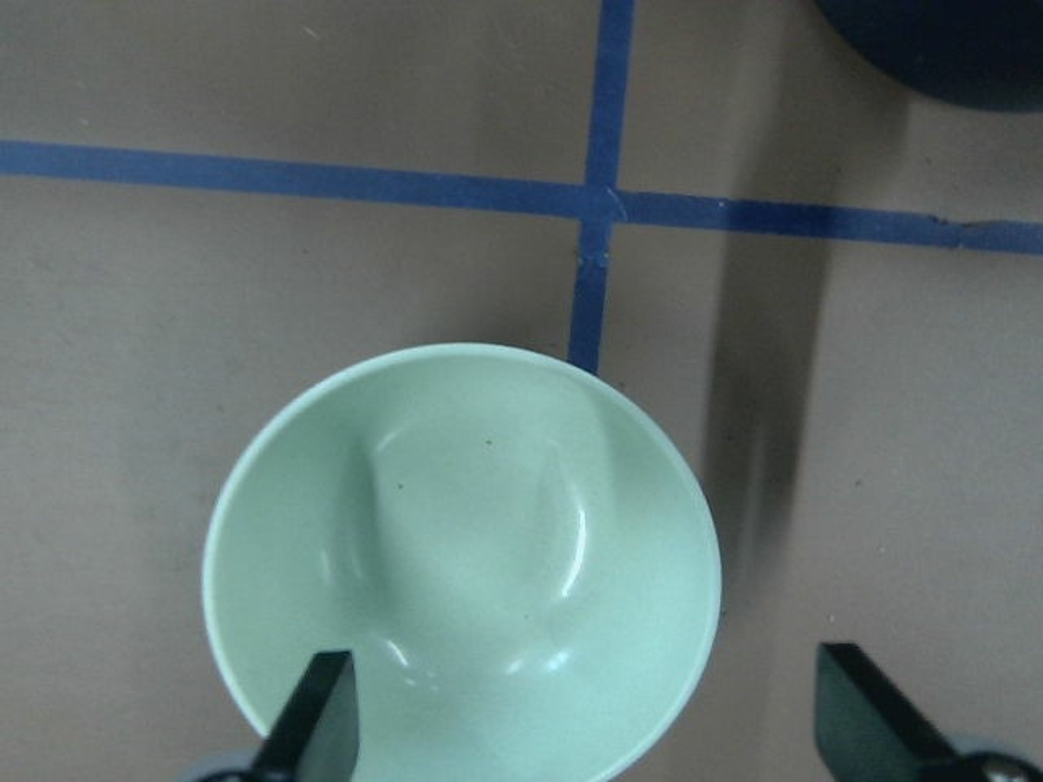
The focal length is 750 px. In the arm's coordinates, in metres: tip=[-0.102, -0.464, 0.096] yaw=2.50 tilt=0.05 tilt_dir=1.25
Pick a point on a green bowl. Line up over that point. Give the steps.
Green bowl: at (468, 517)
Where the gripper would land: (558, 533)
Error right in the image ≈ -0.029 m
Error up in the image ≈ 0.005 m
Image right, in the arm's axes = (cos(yaw), sin(yaw)) = (cos(2.50), sin(2.50)) = (-0.801, 0.598)
Image up, in the arm's axes = (-sin(yaw), cos(yaw)) = (-0.598, -0.801)
Move = error right × image right + error up × image up = -0.029 × (-0.801, 0.598) + 0.005 × (-0.598, -0.801) = (0.020, -0.021) m
New position = tip + move = (-0.102, -0.464) + (0.020, -0.021) = (-0.082, -0.485) m
Distance to move = √(0.020² + (-0.021)²) = 0.029 m
Lined up before moving (within 0.02 m)? 0.029 ≥ 0.02, so no
